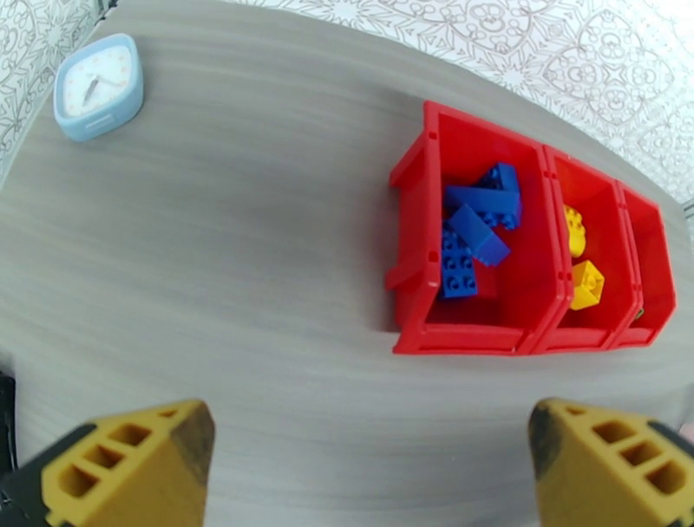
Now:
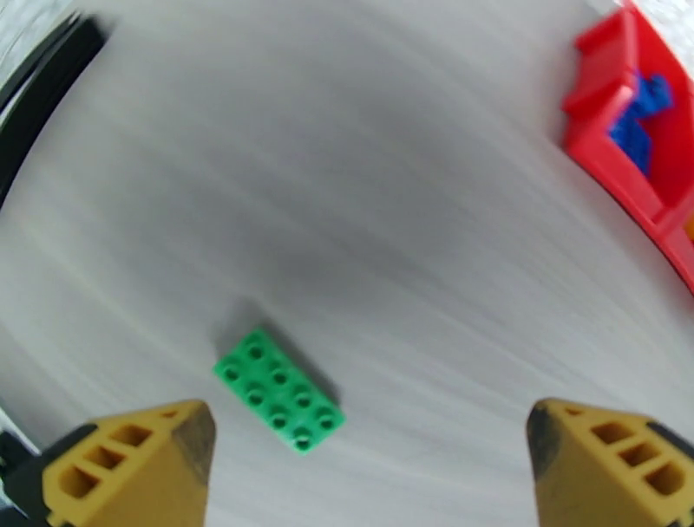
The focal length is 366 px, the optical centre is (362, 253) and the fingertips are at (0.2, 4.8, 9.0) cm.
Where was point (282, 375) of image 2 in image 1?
out of view
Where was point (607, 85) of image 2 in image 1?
[416, 274]
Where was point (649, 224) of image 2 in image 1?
[510, 353]
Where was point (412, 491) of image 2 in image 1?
out of view
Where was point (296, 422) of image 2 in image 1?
out of view
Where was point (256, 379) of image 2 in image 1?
out of view
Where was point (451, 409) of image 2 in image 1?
out of view
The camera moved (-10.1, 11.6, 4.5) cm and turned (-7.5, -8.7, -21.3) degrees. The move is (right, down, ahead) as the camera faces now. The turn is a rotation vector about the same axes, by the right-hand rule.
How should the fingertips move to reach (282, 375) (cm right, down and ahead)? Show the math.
Match in image 1: out of view, so can't triangulate
Depth ~ 16.2 cm
Right of the camera ~ -3.8 cm
Down from the camera ~ 5.8 cm
Offset = (right, down, depth) - fingertips = (-3.8, 5.8, 16.2) - (0.2, 4.8, 9.0) = (-4.0, 1.0, 7.2) cm
Between the fingers? no
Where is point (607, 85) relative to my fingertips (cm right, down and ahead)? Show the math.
Match in image 1: (416, 274)
Lens distortion: too large to triangulate
Depth ~ 17.9 cm
Right of the camera ~ 16.5 cm
Down from the camera ~ -11.3 cm
Offset = (right, down, depth) - fingertips = (16.5, -11.3, 17.9) - (0.2, 4.8, 9.0) = (16.3, -16.1, 8.9) cm
Between the fingers? no
